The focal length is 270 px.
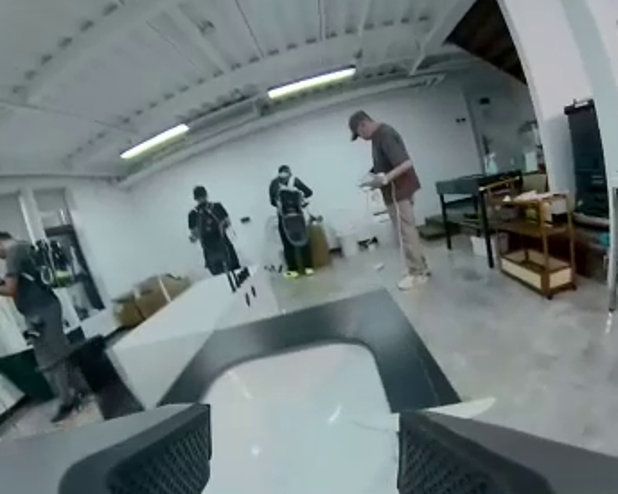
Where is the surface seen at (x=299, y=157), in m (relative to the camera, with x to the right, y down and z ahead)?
(-0.164, -1.537, 4.610)

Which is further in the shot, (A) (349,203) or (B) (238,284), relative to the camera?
(A) (349,203)

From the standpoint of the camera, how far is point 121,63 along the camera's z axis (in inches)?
84.40

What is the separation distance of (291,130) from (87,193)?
3725mm

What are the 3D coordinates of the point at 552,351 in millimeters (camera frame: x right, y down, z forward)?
(1291, 510, 1096)

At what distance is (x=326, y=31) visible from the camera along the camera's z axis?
9.230ft

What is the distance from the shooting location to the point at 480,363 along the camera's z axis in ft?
4.017

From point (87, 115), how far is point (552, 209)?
4.972 m

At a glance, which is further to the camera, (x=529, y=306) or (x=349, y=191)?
(x=349, y=191)

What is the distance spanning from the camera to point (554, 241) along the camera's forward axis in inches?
71.46

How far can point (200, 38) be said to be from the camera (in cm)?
226.3

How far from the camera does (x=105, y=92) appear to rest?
8.063ft

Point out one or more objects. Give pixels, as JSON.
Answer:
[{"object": "basin", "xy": [282, 419]}]

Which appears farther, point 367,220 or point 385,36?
point 367,220

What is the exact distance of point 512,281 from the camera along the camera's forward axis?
1935mm

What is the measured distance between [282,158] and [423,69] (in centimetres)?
271.9

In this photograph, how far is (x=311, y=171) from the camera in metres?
4.630

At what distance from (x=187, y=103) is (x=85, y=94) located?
1285 mm
